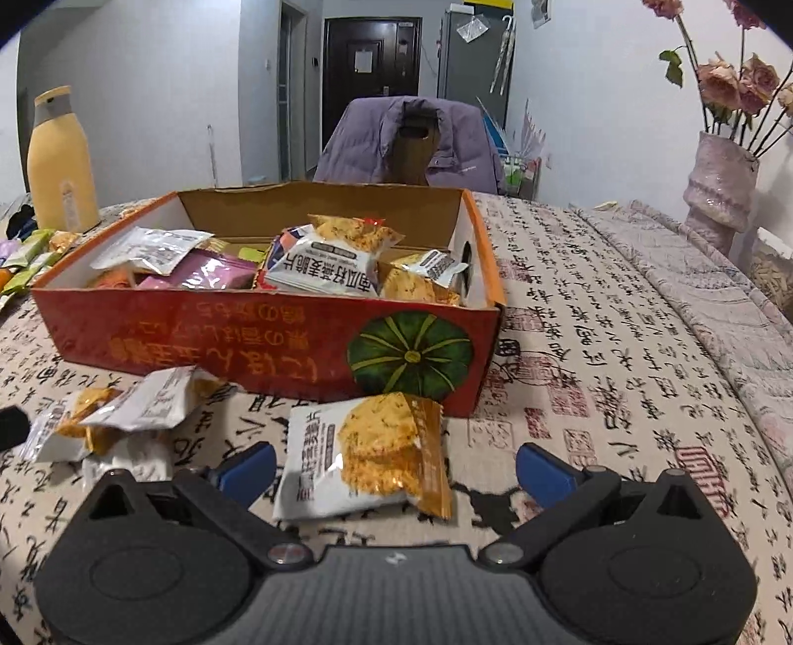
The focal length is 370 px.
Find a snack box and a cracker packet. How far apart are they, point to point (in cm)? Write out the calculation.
Snack box: pixel (320, 348), depth ≈ 17.3 cm
Cracker packet: pixel (372, 451), depth ≈ 15.2 cm
Offset across the image ≈ 5.1 cm
Depth offset = 17.3 - 15.2 = 2.1 cm
Straight-line distance = √(offset across the image² + depth offset²) = √(5.1² + 2.1²) = 5.5 cm
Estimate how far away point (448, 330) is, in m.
0.159
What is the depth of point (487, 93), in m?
2.266
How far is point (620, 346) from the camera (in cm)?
25.8
